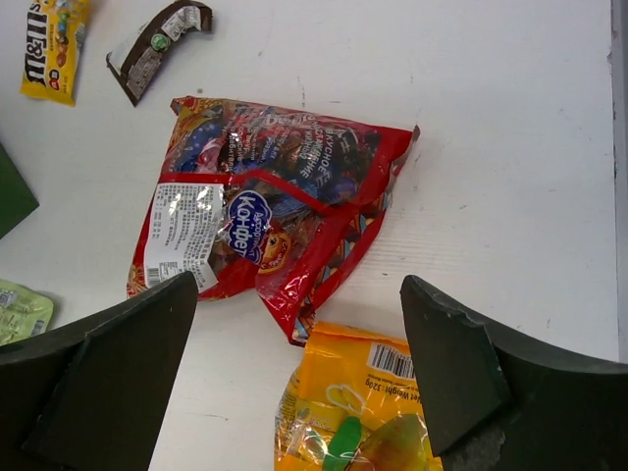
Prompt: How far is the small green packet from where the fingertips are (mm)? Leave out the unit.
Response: 391

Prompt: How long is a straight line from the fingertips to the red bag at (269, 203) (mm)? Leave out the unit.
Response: 150

